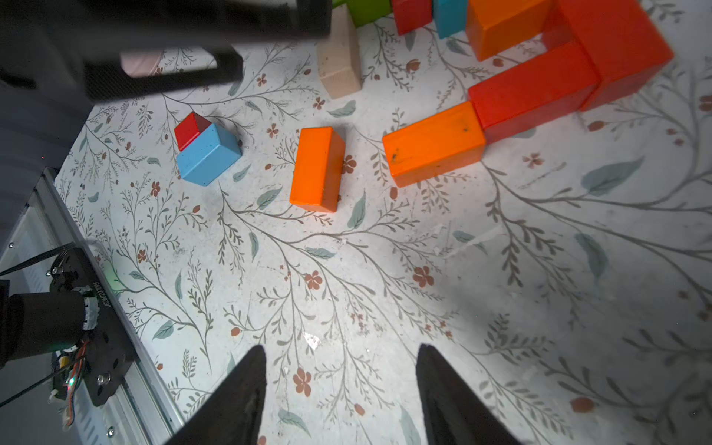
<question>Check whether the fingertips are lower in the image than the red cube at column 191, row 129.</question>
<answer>Yes.</answer>
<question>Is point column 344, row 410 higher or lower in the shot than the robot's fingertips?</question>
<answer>In the shot, point column 344, row 410 appears lower than the robot's fingertips.</answer>
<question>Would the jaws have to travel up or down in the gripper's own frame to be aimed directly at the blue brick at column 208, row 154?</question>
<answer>It's up.</answer>
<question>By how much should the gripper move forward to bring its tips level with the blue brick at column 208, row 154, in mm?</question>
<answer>178 mm forward.</answer>
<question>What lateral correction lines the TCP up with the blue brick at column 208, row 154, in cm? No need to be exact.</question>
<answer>About 13 cm left, I think.</answer>
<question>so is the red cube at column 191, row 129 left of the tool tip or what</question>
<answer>Yes.</answer>
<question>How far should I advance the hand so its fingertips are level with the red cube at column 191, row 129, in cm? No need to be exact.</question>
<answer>I'd say 20 cm.</answer>
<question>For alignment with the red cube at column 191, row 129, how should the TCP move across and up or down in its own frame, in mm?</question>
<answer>Go 159 mm left and 50 mm up.</answer>
